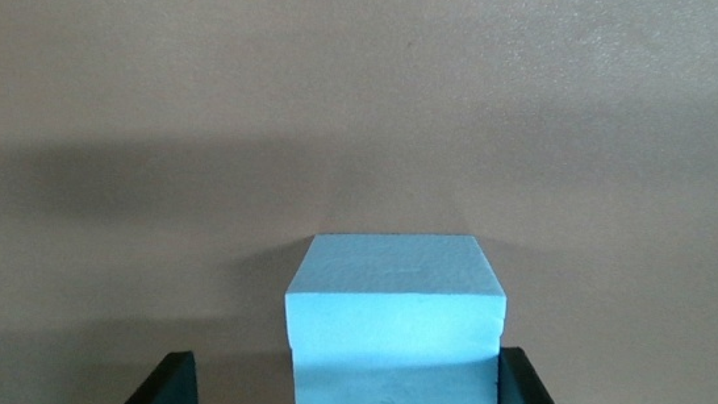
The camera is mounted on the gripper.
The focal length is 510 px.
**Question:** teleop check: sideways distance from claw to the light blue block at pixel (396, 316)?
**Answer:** 1.5 centimeters right

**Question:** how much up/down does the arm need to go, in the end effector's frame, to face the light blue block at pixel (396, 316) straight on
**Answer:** 2.3 centimeters up

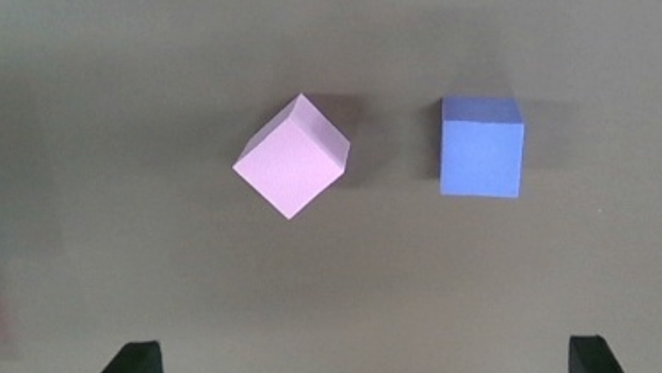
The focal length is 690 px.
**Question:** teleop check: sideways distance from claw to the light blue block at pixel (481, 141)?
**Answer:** 6.5 centimeters right

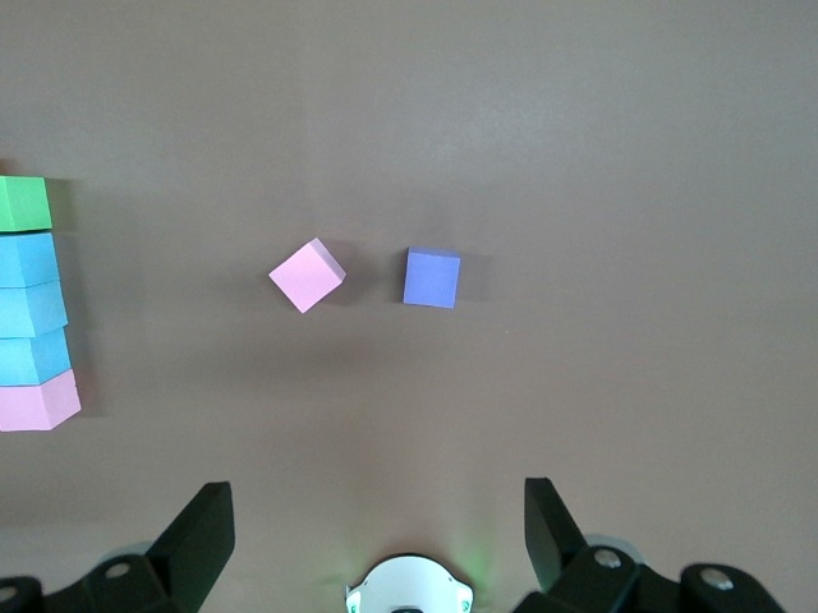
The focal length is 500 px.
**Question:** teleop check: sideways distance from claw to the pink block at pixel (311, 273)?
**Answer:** 10.0 centimeters left

